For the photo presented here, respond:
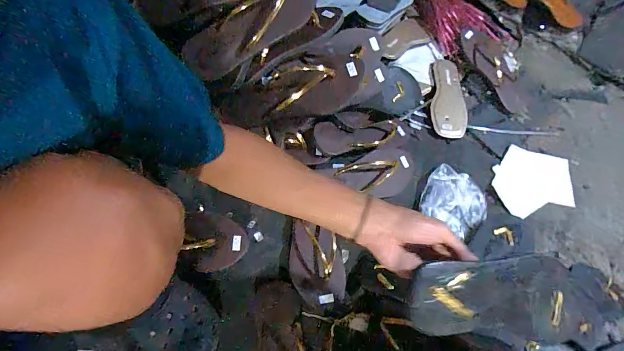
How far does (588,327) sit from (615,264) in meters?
0.243

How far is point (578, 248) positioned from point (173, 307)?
762mm

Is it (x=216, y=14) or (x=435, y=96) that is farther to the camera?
(x=435, y=96)

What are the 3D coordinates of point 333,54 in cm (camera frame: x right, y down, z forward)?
(3.8, -20.9, 56.6)

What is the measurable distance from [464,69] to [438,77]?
0.274 ft

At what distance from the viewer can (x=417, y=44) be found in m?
0.870

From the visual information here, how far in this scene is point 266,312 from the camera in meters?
0.532

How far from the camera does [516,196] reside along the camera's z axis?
694 millimetres

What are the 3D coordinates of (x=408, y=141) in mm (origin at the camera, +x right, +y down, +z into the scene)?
(211, -75, 720)

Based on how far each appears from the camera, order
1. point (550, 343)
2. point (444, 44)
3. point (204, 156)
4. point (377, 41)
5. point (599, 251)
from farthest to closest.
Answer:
point (444, 44)
point (599, 251)
point (377, 41)
point (550, 343)
point (204, 156)

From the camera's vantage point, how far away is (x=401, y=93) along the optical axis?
0.692 meters

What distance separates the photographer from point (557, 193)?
0.717 m

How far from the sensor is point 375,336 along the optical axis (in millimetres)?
513

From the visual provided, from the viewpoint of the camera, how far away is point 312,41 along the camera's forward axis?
554mm

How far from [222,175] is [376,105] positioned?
1.294ft

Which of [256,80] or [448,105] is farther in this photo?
[448,105]

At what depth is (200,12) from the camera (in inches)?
19.41

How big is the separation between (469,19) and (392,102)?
459mm

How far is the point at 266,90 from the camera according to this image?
0.537 m

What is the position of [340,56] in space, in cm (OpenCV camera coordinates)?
(4.9, -20.5, 56.6)

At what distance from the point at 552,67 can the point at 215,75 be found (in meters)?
0.915

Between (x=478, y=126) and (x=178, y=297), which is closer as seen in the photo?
(x=178, y=297)

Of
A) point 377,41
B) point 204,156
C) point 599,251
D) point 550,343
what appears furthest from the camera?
point 599,251
